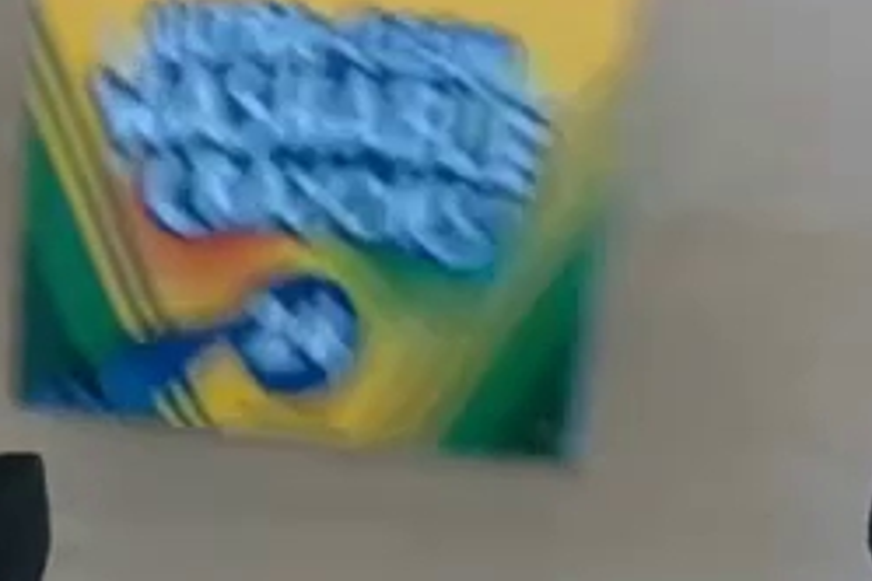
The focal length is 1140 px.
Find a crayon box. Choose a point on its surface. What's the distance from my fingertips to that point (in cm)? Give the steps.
Where the fingertips would meet: at (440, 512), depth ≈ 11.0 cm
Crayon box: at (337, 40), depth ≈ 13.8 cm
Ahead = object depth − fingertip depth = 13.8 − 11.0 = 2.8 cm
Right of the fingertips ≈ -1.0 cm
Down from the fingertips ≈ -5.3 cm
Distance = √(ahead² + right² + down²) = √(2.8² + (-1.0)² + (-5.3)²) = 6.1 cm
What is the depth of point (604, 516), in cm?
17.2
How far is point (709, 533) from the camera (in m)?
0.171
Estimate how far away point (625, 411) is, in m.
0.170
